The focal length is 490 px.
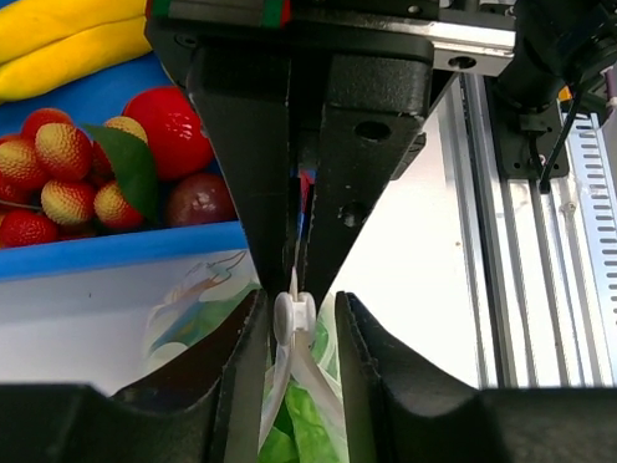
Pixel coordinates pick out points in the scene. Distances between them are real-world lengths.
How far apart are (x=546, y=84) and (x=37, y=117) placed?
42.7 cm

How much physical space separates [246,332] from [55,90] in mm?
426

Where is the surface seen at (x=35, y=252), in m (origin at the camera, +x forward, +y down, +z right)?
(0.281, 0.012, -0.159)

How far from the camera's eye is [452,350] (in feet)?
1.359

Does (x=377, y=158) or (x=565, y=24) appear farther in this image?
(x=565, y=24)

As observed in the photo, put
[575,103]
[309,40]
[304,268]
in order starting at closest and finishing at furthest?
1. [309,40]
2. [304,268]
3. [575,103]

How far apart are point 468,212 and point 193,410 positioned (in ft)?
1.416

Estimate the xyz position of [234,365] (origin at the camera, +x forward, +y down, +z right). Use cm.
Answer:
(8.8, 2.4, -1.4)

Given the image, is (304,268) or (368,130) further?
(304,268)

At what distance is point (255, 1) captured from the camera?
0.333ft

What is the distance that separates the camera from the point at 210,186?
37.8 centimetres

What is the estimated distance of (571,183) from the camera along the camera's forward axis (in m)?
0.472

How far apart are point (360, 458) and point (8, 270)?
260mm

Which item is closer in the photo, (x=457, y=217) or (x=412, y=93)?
(x=412, y=93)

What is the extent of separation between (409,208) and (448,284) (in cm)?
7.8

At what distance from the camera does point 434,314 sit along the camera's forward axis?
1.387 feet

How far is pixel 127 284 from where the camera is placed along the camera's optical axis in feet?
1.328

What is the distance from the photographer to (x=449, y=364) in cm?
41.1

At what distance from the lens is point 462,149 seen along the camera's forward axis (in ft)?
1.572

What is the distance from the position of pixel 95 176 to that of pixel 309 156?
26.2 centimetres

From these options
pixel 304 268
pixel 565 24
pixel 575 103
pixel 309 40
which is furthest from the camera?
pixel 575 103

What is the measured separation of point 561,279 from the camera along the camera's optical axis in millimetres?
443

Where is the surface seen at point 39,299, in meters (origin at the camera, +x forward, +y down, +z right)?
(0.394, 0.056, -0.220)
